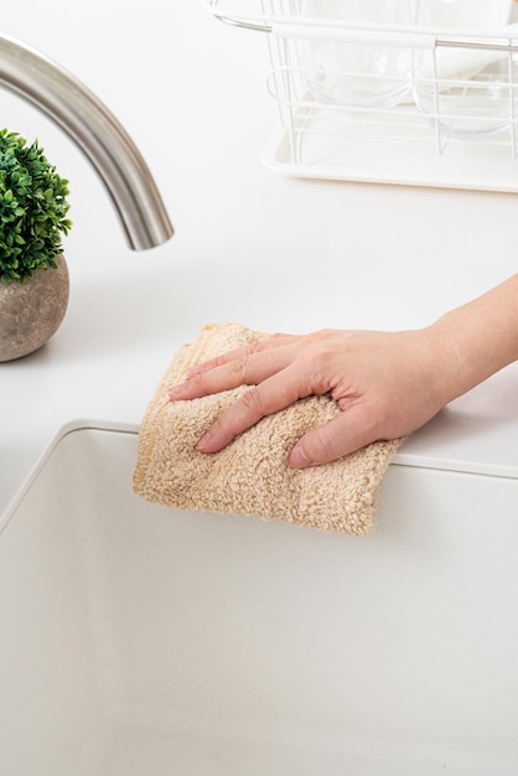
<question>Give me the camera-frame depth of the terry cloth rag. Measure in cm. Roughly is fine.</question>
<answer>93 centimeters</answer>
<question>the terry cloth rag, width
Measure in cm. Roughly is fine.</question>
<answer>14 centimeters</answer>
